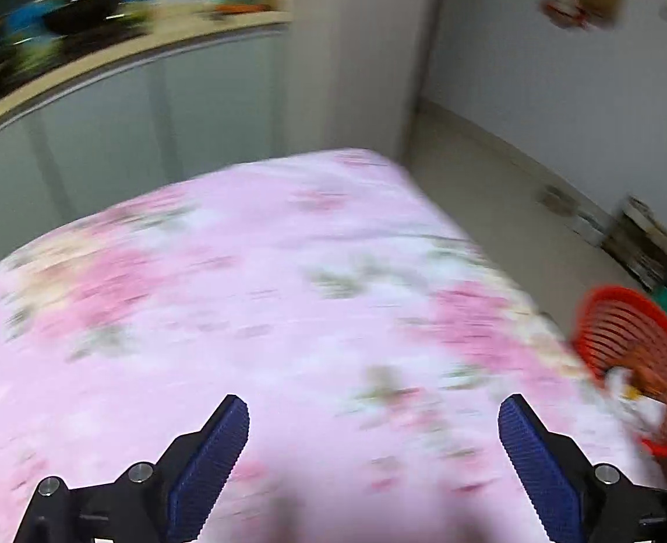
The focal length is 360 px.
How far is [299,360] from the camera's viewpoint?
0.234 metres

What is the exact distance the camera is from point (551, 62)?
56.21 inches

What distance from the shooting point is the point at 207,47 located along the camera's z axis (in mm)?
825

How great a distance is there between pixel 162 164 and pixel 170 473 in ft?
3.634

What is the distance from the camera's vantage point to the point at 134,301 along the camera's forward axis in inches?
10.05

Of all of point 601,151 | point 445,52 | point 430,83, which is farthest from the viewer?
point 430,83

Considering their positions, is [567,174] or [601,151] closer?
[601,151]

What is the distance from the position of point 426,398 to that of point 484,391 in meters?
0.044

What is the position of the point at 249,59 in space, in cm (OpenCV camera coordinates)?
(-26.6, -64.1, 93.1)

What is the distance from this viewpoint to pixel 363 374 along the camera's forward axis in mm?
230

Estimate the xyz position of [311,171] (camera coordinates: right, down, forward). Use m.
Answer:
(-0.025, -0.111, 0.388)

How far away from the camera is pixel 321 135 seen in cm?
99.7

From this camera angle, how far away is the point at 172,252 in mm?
290

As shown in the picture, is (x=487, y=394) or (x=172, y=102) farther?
(x=172, y=102)

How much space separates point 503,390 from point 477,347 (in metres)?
0.038

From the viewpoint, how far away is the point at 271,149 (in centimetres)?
122.5

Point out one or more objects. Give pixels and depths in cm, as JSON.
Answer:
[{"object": "bed", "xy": [254, 292], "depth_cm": 26.9}]

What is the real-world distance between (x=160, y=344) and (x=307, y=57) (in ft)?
3.022
